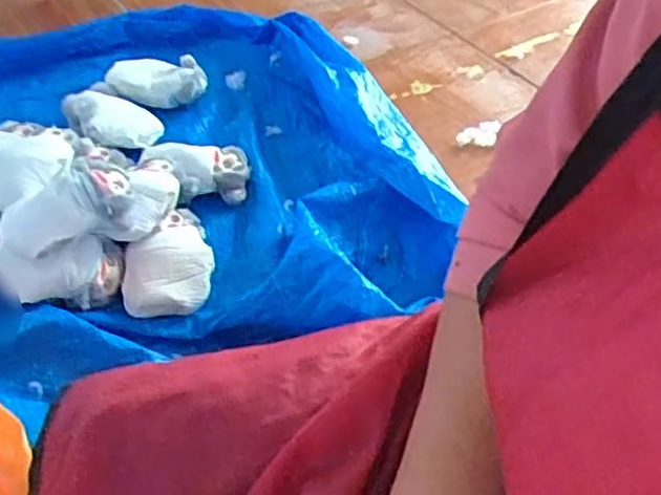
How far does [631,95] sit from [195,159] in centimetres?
91.9

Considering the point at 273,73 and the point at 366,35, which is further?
the point at 366,35

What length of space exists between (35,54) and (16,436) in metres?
0.86

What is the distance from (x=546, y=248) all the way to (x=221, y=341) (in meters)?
0.68

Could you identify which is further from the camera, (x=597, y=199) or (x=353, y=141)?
(x=353, y=141)

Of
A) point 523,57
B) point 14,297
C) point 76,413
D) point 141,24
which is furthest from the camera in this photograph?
point 523,57

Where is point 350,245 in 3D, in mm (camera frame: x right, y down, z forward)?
(31, -2, 1023)

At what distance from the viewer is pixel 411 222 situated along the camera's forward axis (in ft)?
3.35

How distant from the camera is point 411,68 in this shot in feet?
4.59

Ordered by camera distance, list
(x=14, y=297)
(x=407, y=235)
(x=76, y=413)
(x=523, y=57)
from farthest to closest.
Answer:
(x=523, y=57), (x=407, y=235), (x=14, y=297), (x=76, y=413)

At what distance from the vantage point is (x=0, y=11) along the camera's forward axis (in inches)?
58.09

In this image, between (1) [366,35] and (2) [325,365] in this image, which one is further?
(1) [366,35]

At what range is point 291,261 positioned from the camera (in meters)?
0.88

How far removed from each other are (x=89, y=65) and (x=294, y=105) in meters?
0.39

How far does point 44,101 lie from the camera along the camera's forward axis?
121.9 cm

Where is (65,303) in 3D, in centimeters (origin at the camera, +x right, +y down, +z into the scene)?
(-34.4, 7.3, 88.7)

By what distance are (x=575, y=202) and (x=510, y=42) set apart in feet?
4.65

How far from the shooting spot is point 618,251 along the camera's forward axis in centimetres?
20.6

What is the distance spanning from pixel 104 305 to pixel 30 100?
0.51m

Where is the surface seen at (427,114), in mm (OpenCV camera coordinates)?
(185, -254, 1306)

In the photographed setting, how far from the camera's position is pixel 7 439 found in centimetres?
51.2

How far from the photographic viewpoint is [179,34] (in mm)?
1247

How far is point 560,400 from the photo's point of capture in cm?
20.7
